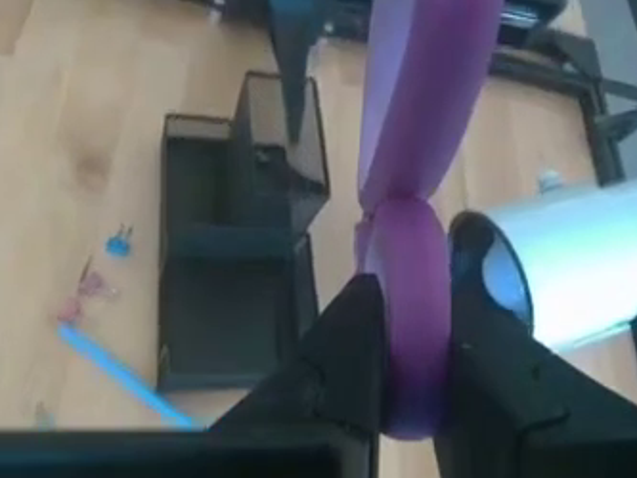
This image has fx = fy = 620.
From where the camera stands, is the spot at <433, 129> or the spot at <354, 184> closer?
spot at <433, 129>
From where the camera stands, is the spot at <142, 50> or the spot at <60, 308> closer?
spot at <60, 308>
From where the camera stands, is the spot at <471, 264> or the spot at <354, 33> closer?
spot at <471, 264>
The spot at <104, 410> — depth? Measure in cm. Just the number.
41.1
